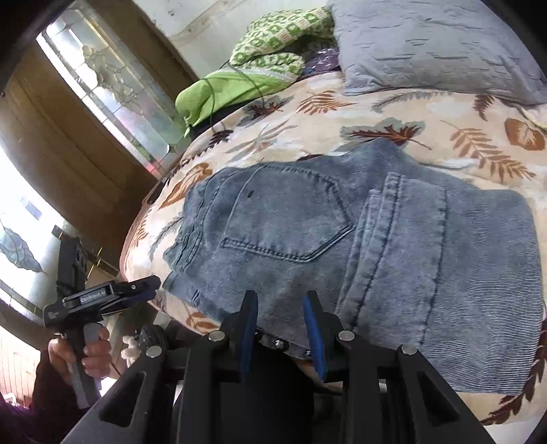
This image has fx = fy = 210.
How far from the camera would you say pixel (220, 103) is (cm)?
51.5
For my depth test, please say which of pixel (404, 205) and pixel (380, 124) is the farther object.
pixel (380, 124)
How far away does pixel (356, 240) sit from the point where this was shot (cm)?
17.8
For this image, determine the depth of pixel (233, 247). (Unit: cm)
21.5
